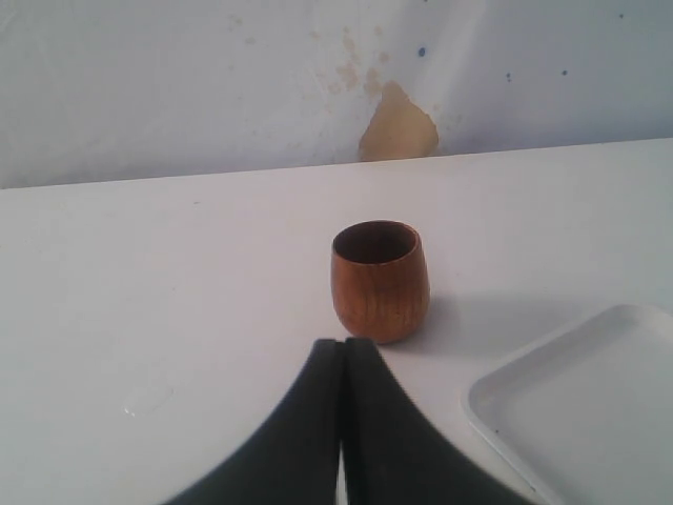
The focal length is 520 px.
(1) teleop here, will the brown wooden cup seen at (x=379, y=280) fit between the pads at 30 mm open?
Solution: No
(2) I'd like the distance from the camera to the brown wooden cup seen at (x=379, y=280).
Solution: 14.1 in
